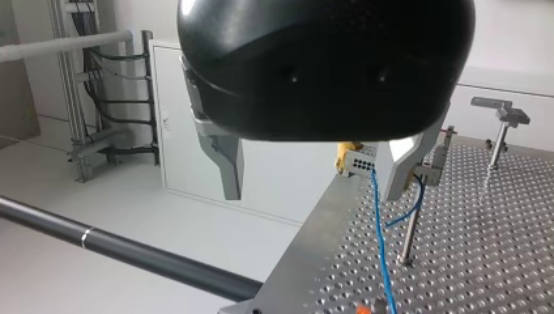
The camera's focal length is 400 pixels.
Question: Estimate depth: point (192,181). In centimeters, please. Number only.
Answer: 185.3

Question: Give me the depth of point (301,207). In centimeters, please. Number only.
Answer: 170.7

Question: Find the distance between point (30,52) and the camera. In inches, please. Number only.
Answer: 58.4

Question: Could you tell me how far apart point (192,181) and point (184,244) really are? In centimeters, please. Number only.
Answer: 35.4

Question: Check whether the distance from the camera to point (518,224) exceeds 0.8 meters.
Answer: No

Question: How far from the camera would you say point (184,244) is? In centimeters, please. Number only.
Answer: 159.9

